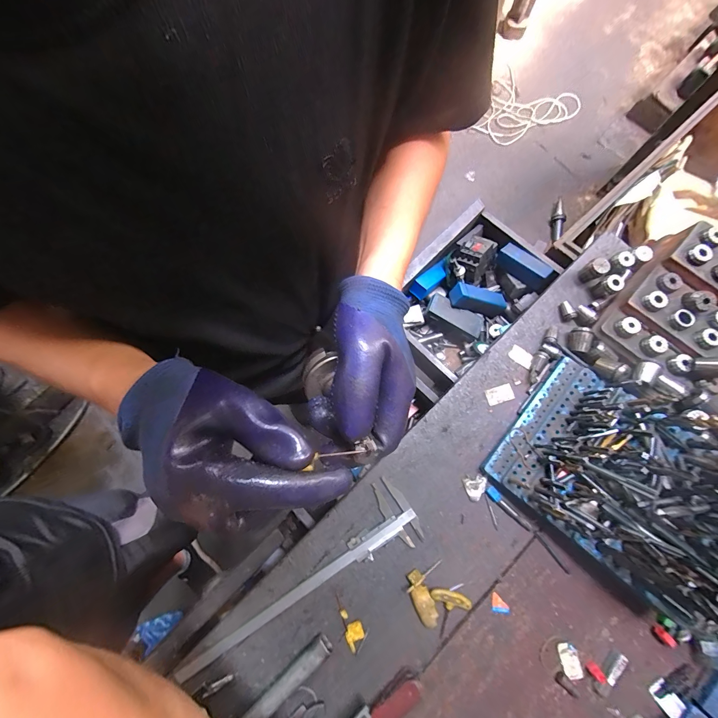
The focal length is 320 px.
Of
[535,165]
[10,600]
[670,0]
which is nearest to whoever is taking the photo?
[10,600]

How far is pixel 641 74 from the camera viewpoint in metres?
1.583

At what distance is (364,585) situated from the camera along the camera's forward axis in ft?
1.538

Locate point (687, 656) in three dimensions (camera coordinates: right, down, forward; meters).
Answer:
(0.443, 0.402, 0.431)

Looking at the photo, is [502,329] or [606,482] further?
[502,329]

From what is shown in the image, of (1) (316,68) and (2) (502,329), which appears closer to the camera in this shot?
(1) (316,68)

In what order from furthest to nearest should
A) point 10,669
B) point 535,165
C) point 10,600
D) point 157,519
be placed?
1. point 535,165
2. point 157,519
3. point 10,600
4. point 10,669

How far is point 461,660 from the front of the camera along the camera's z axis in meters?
0.447

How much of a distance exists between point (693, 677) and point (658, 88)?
7.180 feet

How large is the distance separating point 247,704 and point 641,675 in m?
0.538

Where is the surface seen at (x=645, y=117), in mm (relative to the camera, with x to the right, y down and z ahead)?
(1293, -1088, 1437)

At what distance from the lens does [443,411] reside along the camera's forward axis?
0.517 meters

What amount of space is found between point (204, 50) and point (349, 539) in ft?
1.740

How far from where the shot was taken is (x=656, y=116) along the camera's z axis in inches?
55.08

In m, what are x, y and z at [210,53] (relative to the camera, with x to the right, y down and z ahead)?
(-0.065, -0.133, 0.139)

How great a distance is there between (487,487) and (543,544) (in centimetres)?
10.9

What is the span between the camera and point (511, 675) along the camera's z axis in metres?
0.442

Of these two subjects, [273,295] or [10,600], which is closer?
[273,295]

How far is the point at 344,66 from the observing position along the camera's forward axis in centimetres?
17.6

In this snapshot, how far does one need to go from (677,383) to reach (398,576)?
505 millimetres

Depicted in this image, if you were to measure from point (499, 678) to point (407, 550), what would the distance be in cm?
20.0

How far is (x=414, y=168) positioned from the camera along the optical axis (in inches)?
11.75

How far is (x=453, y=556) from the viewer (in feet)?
1.563
